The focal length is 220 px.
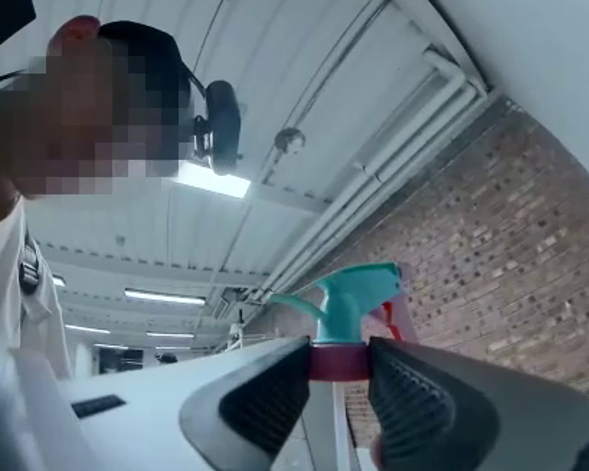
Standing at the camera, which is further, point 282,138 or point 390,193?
point 390,193

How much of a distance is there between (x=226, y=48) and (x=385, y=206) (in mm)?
1806

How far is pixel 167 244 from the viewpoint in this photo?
2.684 metres

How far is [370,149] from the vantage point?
187.7 cm

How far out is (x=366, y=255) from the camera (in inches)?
80.96

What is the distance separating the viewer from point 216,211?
2.348m

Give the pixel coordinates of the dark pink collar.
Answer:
(337,362)

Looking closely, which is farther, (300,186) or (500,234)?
(300,186)

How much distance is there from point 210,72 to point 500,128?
6.806ft

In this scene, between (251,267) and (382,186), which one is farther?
(251,267)

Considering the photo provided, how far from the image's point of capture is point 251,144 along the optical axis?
179.7 centimetres

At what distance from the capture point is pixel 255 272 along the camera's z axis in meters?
3.576

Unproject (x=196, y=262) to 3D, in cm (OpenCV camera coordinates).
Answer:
(-143.0, 39.2, 312.8)

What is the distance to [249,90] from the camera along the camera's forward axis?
1414 mm

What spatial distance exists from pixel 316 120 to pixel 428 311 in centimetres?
174.7

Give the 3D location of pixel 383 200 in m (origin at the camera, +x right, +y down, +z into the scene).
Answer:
(0.843, -0.335, 1.935)

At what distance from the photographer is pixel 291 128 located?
129.2cm

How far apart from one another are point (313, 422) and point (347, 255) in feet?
5.677
